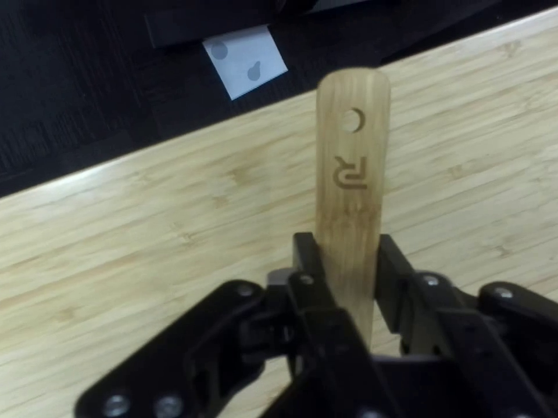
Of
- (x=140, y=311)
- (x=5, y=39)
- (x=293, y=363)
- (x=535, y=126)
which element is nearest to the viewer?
(x=293, y=363)

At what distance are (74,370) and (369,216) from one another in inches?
6.07

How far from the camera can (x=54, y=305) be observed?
191 millimetres

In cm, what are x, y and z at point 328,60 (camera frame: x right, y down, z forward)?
(11.7, -35.6, 102.0)

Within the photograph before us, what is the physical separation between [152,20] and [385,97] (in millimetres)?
906

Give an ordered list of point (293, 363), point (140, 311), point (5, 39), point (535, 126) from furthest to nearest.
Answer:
point (5, 39), point (535, 126), point (140, 311), point (293, 363)

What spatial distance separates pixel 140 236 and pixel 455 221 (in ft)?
0.511

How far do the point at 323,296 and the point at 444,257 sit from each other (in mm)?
127

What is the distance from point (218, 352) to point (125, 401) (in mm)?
25

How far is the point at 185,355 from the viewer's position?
9.3 centimetres

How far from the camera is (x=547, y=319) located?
0.108 meters

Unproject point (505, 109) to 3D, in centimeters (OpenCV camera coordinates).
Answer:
(11.3, -5.0, 21.5)

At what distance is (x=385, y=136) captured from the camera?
5.61 inches

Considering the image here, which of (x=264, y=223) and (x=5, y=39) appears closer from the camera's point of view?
(x=264, y=223)

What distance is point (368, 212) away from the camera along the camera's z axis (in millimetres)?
149

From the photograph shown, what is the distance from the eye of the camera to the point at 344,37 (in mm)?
1020

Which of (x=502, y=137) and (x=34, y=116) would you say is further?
(x=34, y=116)

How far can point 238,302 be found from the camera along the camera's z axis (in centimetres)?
11.3

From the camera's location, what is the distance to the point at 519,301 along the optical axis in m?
0.116

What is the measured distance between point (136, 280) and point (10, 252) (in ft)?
0.181

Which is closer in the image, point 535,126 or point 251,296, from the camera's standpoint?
point 251,296

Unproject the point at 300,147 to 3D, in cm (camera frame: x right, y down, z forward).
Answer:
(1.0, -2.9, 20.0)

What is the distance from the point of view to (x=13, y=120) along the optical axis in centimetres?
88.9
